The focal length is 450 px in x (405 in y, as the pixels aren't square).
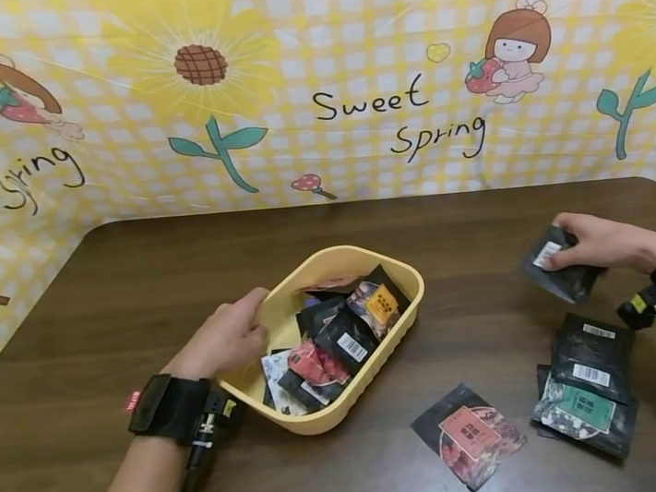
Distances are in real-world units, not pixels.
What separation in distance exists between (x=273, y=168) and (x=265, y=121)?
4.23 inches

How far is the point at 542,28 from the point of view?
0.538m

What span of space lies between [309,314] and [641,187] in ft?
2.124

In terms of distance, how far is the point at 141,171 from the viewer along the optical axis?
691mm

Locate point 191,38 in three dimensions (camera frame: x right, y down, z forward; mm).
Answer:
(-148, -253, 504)

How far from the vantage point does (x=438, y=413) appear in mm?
476

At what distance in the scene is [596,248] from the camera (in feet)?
1.409

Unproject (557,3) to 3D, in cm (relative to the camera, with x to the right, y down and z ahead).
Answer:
(29.0, -34.4, 51.6)

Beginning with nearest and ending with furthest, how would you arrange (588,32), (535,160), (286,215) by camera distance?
(588,32), (535,160), (286,215)

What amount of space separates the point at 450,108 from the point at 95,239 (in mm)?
632

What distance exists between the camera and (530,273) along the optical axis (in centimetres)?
50.8

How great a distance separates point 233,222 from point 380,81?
0.400m

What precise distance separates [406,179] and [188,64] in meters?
0.389

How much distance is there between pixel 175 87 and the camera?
22.01 inches

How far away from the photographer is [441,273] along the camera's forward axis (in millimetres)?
624

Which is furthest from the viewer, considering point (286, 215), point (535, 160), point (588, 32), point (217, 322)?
point (286, 215)

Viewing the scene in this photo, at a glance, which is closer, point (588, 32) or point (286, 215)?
point (588, 32)

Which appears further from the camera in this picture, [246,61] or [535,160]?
[535,160]

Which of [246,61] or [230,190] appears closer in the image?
[246,61]

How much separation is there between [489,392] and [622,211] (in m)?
0.425

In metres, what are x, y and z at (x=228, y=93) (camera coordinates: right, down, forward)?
(-0.125, -0.215, 0.582)

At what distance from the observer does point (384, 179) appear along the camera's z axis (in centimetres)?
76.0

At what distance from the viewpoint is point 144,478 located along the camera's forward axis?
39.7 centimetres
